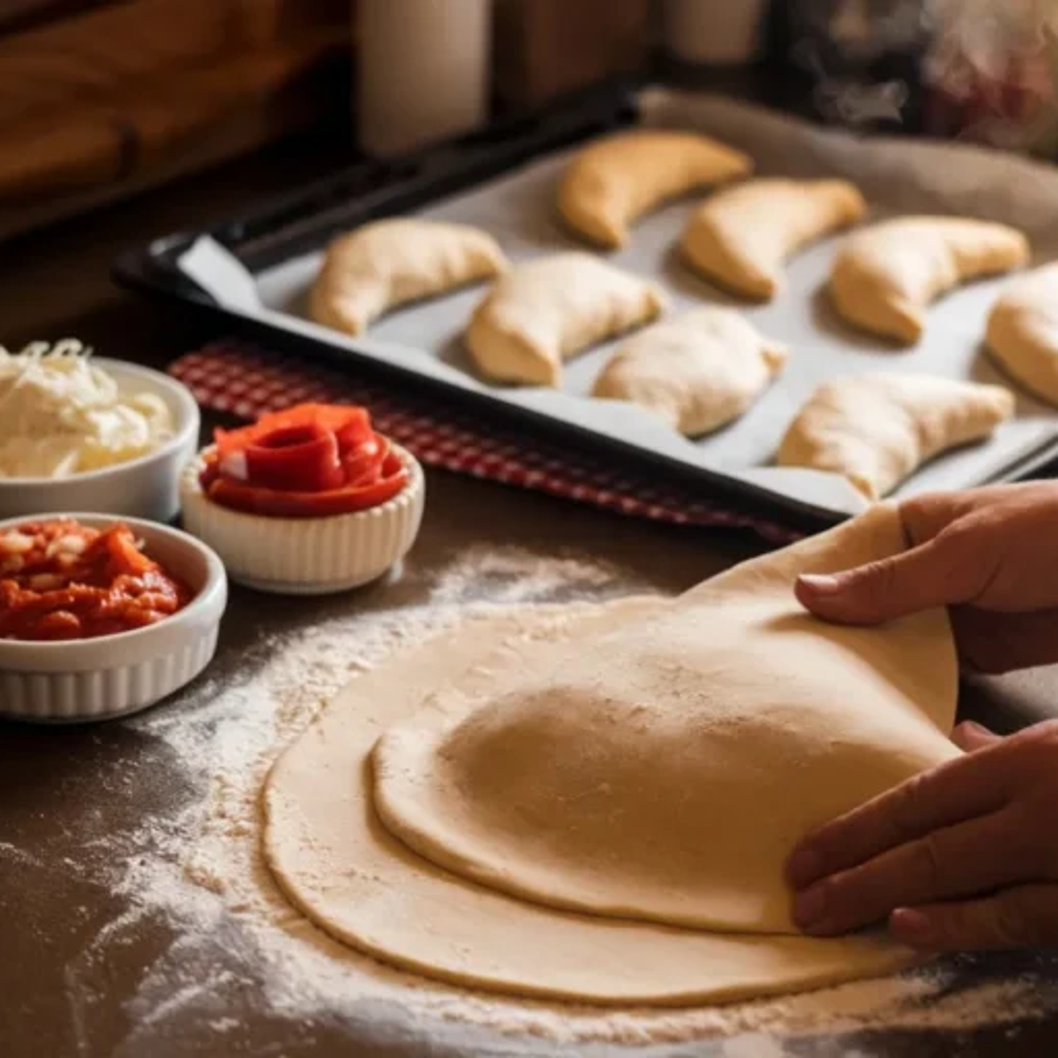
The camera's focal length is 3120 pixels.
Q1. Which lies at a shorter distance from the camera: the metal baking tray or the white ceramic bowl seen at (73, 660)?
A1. It's the white ceramic bowl.

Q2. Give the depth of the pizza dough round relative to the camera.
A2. Depth: 37.2 inches.

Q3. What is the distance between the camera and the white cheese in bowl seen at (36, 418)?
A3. I'd estimate 40.4 inches.

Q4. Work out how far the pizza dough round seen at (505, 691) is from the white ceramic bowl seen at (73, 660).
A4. roughly 5.1 inches

